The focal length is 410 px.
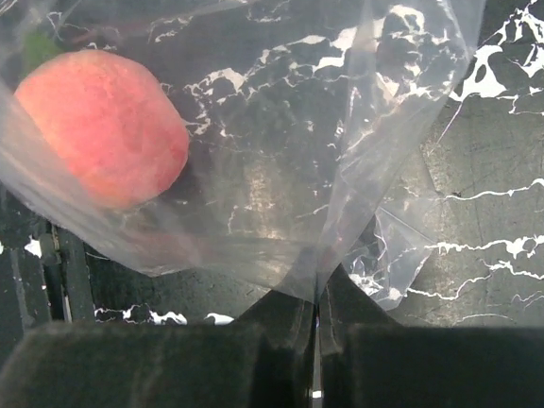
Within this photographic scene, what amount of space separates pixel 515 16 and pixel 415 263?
141 mm

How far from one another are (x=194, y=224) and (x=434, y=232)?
0.13 m

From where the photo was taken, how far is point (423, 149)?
0.694 feet

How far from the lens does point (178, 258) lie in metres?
0.24

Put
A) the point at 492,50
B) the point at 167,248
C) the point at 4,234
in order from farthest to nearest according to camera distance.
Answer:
the point at 4,234
the point at 167,248
the point at 492,50

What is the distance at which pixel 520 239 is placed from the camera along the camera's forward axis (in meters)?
0.20

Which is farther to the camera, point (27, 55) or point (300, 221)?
point (27, 55)

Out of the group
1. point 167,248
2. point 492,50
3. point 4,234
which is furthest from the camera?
point 4,234

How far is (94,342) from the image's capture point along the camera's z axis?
0.04m

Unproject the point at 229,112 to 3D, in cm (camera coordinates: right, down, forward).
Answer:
(-2.3, -5.1, 23.4)

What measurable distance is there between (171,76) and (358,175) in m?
0.12

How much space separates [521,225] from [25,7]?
0.31 metres

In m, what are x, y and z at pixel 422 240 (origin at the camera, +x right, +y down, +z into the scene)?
(0.081, 0.020, 0.213)

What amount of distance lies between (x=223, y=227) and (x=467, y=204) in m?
0.14

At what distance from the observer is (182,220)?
241 mm

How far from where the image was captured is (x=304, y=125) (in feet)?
0.74

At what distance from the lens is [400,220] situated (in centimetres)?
21.5

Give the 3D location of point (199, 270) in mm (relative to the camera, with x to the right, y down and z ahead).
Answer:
(-41, 38, 243)

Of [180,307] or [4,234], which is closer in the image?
[180,307]

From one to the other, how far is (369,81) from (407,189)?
2.42 inches

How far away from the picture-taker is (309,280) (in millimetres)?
108

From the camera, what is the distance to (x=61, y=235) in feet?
0.87

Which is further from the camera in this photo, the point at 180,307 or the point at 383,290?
the point at 180,307
